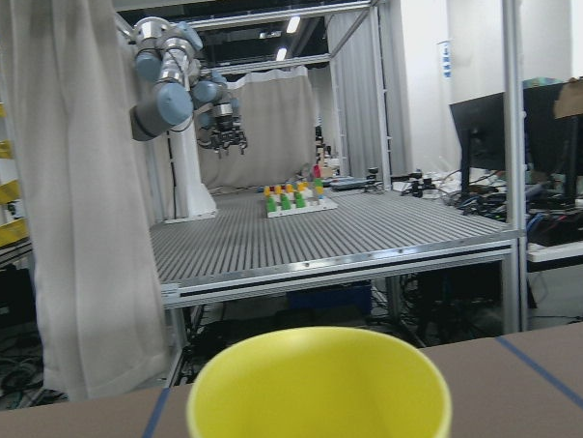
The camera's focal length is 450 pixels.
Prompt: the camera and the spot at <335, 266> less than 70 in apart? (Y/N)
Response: Y

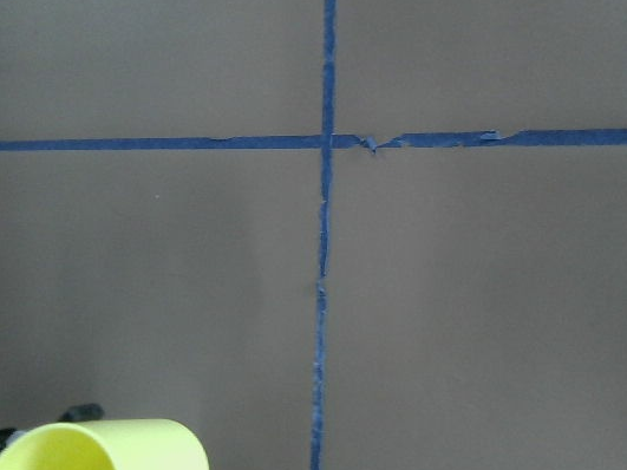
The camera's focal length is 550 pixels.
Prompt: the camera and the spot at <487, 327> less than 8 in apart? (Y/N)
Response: N

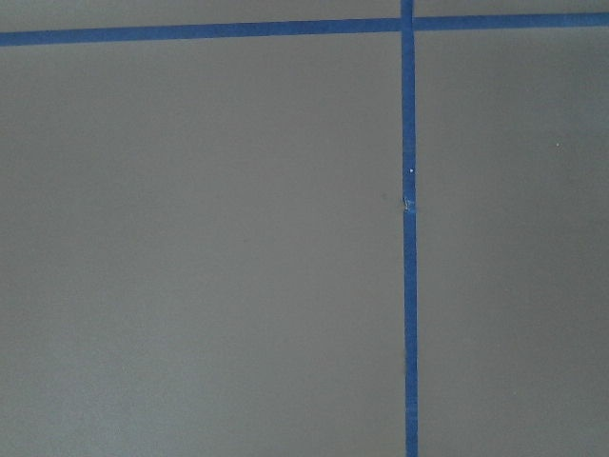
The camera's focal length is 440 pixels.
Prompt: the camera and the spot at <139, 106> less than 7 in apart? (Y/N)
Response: N

